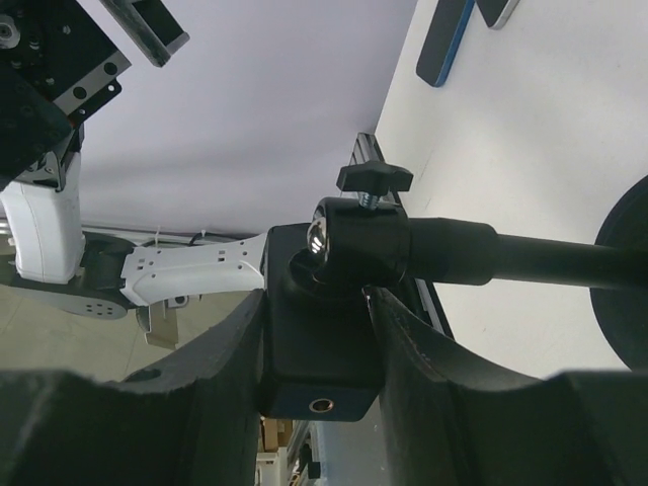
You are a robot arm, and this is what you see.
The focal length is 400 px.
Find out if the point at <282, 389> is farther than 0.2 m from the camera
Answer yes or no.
no
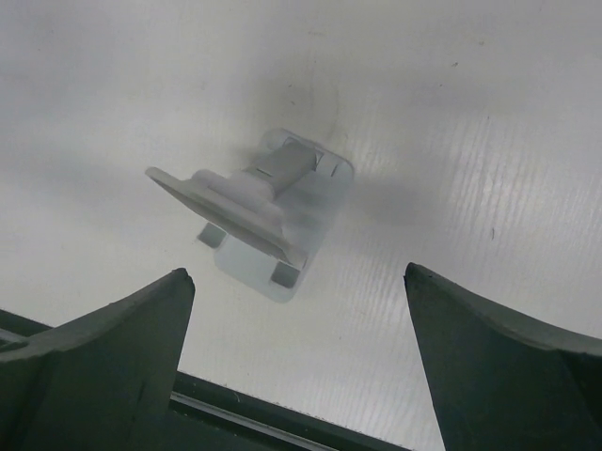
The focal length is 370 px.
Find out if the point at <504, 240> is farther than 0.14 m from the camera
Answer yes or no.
yes
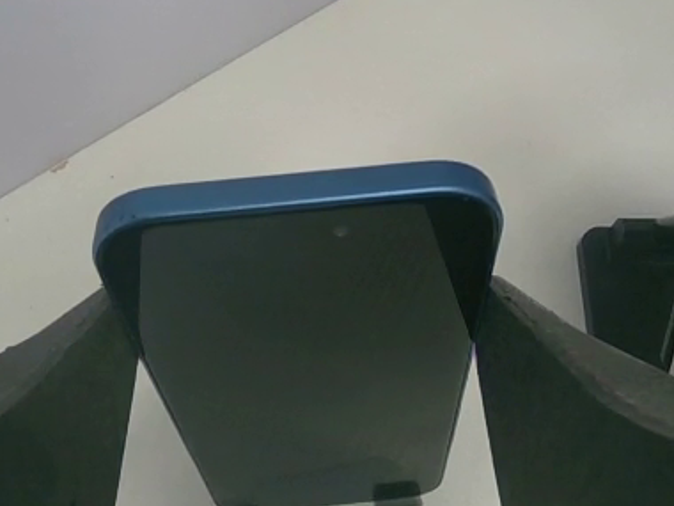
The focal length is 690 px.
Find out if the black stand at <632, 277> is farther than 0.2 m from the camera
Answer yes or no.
yes
